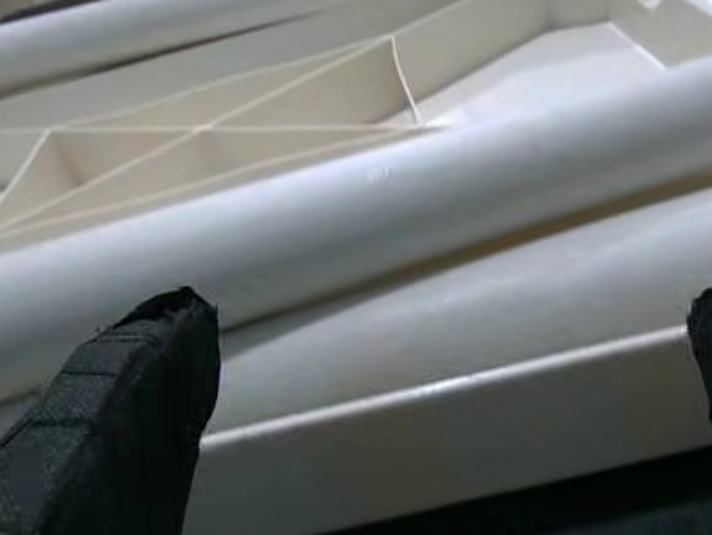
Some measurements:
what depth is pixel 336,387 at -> Pixel 336,387 lies at roughly 14.5 cm from the camera.
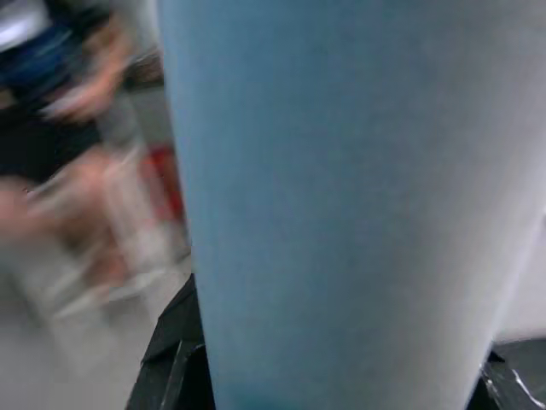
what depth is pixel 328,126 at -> Pixel 328,126 lies at roughly 5.1 cm from the camera.
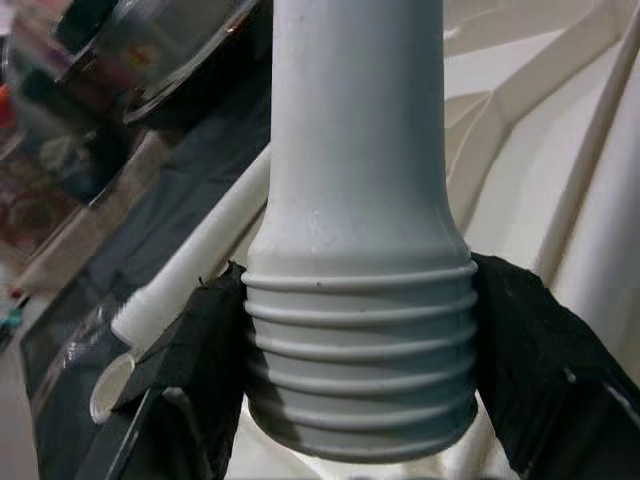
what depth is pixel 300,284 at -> Pixel 300,284 lies at roughly 7.1 cm from the camera.
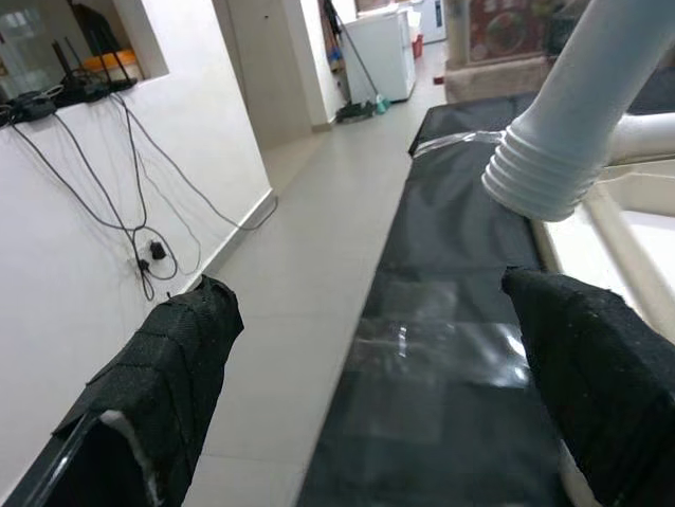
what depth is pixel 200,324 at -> Pixel 200,324 lies at roughly 8.2 cm from the camera.
